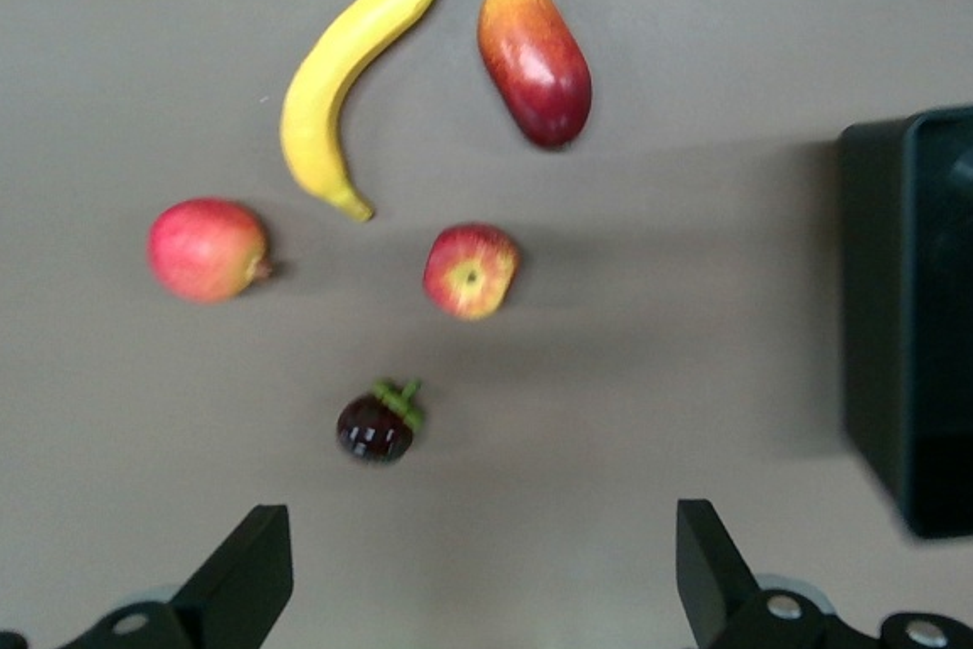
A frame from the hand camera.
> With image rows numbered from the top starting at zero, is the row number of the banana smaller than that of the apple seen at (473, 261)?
Yes.
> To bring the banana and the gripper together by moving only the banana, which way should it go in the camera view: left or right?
Right.
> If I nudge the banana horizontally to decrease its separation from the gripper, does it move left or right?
Right.
